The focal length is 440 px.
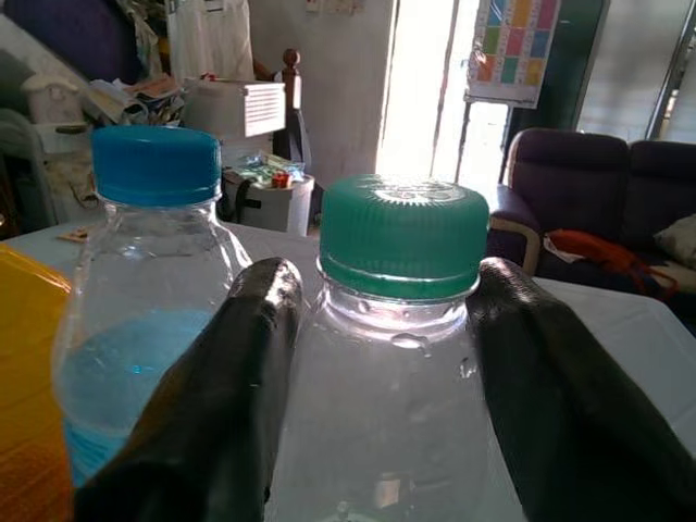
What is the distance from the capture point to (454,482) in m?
0.096

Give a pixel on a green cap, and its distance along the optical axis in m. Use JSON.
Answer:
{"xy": [404, 234], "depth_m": 0.077}

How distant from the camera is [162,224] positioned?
0.437ft

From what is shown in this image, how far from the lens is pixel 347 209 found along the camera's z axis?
8.0 cm

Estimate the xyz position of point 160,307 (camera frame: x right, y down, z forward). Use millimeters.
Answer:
(-56, 15, 130)

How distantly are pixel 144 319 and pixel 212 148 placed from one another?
0.055 meters

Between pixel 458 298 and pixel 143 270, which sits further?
pixel 143 270

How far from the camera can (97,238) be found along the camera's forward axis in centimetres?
13.5

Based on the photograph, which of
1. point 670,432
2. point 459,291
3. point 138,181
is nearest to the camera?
point 670,432

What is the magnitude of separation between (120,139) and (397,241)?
3.57 inches

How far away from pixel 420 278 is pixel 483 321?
21mm

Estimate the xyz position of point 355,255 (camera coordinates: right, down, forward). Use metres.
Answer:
(0.001, 0.000, 0.081)

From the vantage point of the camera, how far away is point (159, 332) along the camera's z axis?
12.9 cm

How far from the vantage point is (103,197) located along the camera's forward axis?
13.1 cm

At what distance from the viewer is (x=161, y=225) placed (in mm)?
133

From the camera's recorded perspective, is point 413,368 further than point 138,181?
No

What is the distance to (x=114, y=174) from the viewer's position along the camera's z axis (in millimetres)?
126

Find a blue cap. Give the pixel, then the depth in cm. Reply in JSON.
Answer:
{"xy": [157, 169], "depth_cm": 12.5}
